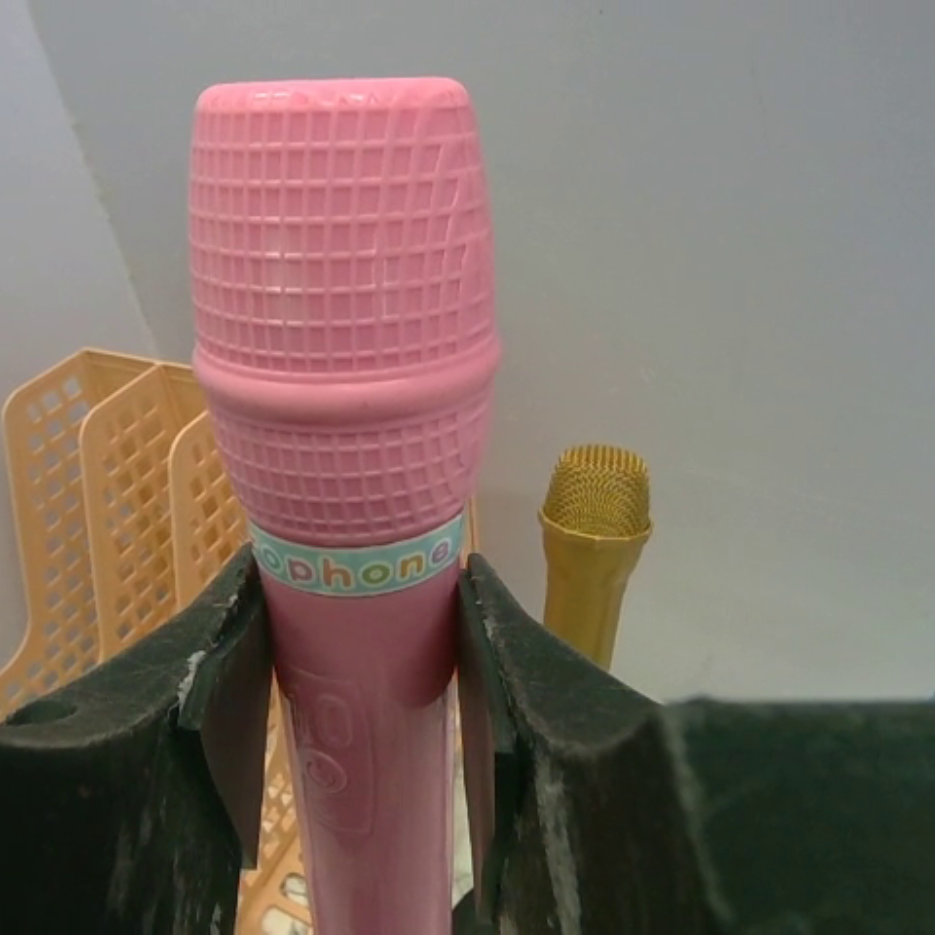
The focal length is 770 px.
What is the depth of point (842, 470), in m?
0.41
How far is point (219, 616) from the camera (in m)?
0.11
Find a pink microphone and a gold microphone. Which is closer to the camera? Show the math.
Pink microphone: pixel (347, 355), depth ≈ 9.4 cm
Gold microphone: pixel (593, 517), depth ≈ 31.9 cm
Comparison: 9.4 < 31.9
Answer: pink microphone
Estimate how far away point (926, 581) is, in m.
0.42
